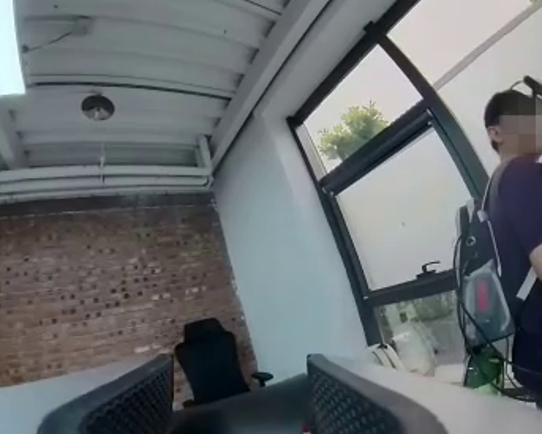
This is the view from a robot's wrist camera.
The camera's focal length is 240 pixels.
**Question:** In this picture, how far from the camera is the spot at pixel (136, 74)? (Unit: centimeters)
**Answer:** The spot at pixel (136, 74) is at a depth of 146 centimeters.

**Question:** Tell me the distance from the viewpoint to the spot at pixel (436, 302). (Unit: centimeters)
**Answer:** The distance from the camera to the spot at pixel (436, 302) is 120 centimeters.

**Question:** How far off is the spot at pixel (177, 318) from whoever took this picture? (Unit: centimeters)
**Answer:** In camera coordinates, the spot at pixel (177, 318) has a depth of 190 centimeters.

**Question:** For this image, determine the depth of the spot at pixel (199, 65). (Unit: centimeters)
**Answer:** The distance from the camera to the spot at pixel (199, 65) is 161 centimeters.

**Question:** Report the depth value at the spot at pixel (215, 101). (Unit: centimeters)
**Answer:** The camera depth at the spot at pixel (215, 101) is 200 centimeters.

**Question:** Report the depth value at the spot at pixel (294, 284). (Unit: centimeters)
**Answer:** The spot at pixel (294, 284) lies at roughly 164 centimeters from the camera.

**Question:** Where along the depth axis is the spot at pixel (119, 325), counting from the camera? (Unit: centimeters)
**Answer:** Judging by eye, the spot at pixel (119, 325) is 161 centimeters from the camera.

